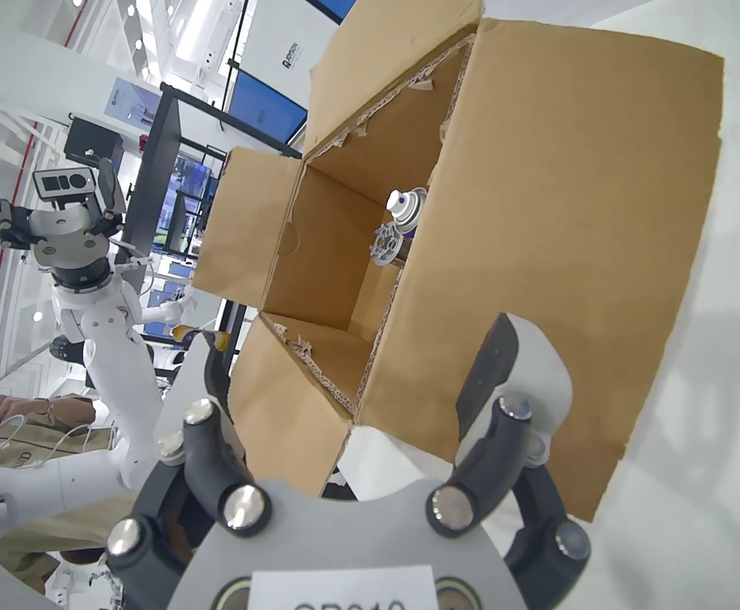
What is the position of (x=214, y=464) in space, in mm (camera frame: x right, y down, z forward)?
(-35, 38, 64)

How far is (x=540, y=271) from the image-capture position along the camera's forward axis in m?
0.135

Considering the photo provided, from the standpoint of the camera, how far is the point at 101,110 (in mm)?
2499

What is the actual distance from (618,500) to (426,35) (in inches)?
13.13

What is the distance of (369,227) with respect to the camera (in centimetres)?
44.8

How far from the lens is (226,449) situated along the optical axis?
0.071 m

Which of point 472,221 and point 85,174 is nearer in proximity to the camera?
point 472,221

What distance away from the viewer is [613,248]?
0.409ft

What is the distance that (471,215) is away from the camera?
0.145m

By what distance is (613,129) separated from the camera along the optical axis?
0.122m

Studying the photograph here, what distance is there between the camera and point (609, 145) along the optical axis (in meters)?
0.123

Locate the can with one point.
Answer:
(404, 205)

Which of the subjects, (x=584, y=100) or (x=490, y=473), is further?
(x=584, y=100)

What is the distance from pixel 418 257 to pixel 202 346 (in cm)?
11.1

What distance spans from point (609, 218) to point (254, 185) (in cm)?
39.3

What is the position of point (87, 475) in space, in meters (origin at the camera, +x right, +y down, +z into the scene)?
(-0.402, 0.250, 0.372)

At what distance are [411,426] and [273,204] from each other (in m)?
0.338
